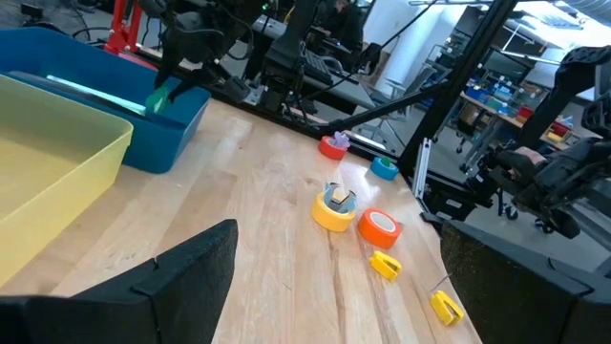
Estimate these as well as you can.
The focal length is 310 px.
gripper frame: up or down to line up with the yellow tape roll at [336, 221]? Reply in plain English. For pointing at the yellow tape roll at [336, 221], the required vertical shift in the tool frame is down.
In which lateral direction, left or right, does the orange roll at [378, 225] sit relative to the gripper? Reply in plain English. Horizontally, the orange roll at [378, 225] is offset from the gripper to the right.
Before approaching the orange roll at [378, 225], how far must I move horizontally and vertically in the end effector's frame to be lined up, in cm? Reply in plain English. To line the gripper up with the orange roll at [378, 225] in its own frame, it should move 9.1 centimeters to the right and 16.6 centimeters down.
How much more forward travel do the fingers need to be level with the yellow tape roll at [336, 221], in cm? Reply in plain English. The approach-axis offset between the TCP and the yellow tape roll at [336, 221] is 28.5 centimeters.
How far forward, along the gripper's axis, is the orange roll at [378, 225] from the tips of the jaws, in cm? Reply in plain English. In the gripper's forward direction, the gap from the tips to the orange roll at [378, 225] measures 29.9 centimeters.
